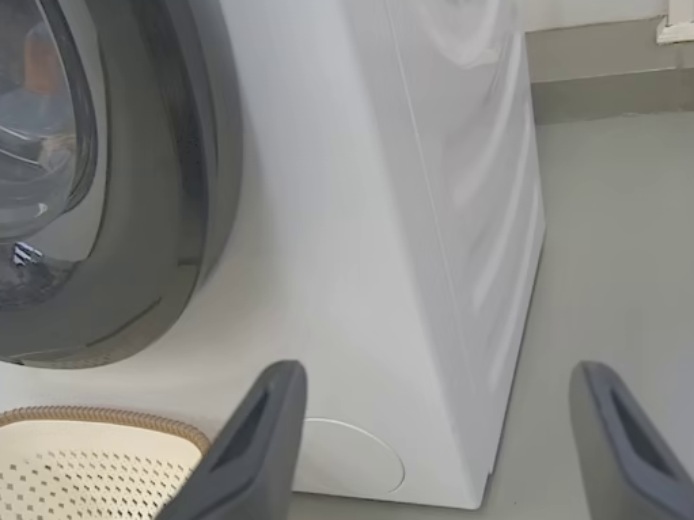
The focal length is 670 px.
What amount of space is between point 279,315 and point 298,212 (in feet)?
0.285

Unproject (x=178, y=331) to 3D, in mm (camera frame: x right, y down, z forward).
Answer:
(-116, 51, 478)

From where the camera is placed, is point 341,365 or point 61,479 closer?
point 341,365

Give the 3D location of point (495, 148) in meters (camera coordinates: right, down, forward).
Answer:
(0.122, -0.090, 0.524)

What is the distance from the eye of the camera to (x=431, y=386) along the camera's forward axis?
420 millimetres

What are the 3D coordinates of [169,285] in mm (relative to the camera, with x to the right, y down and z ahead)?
(-97, 15, 382)

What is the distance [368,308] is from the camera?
0.395 metres

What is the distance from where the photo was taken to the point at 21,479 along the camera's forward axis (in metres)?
0.621

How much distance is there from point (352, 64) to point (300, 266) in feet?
0.435

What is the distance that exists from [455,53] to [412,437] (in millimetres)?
265

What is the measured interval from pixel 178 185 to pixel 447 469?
27.9cm

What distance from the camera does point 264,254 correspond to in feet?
1.312

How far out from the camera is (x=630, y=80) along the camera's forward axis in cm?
89.9

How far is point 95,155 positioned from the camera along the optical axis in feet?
1.159

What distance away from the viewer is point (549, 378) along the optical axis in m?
0.605

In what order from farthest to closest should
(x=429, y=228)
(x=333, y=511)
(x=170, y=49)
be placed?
1. (x=333, y=511)
2. (x=429, y=228)
3. (x=170, y=49)

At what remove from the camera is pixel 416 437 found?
459 millimetres

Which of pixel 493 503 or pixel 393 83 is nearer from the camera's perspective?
pixel 393 83

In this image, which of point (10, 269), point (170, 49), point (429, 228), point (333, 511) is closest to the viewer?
point (170, 49)

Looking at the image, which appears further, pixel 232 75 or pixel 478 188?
pixel 478 188

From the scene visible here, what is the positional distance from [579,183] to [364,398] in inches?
20.98

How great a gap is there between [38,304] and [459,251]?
10.76 inches

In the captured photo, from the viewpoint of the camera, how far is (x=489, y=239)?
0.515 metres
